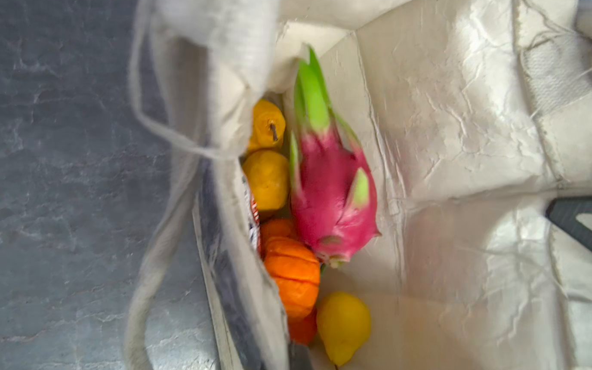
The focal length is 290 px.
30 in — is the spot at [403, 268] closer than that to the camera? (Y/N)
Y
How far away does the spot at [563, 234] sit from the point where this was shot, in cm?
About 21.3 cm from the camera.
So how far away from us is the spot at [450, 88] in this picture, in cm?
It's 22.4 cm away.
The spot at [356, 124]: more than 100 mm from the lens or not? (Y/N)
Y
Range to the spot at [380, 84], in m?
0.262 m, roughly.
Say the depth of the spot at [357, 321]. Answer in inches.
Its depth is about 11.2 in.
